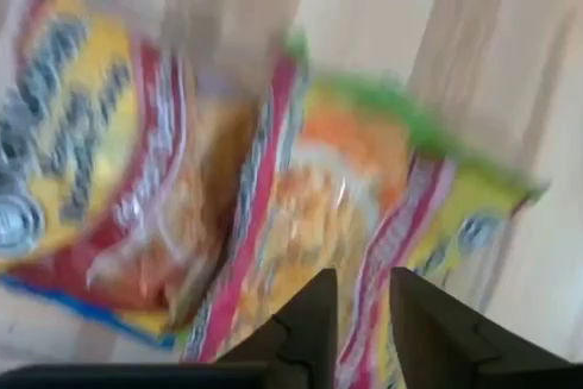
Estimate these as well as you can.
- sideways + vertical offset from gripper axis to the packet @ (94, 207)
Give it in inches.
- Slide 4.0 inches left and 0.4 inches up.
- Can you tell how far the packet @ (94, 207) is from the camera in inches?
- It's about 5.7 inches away.
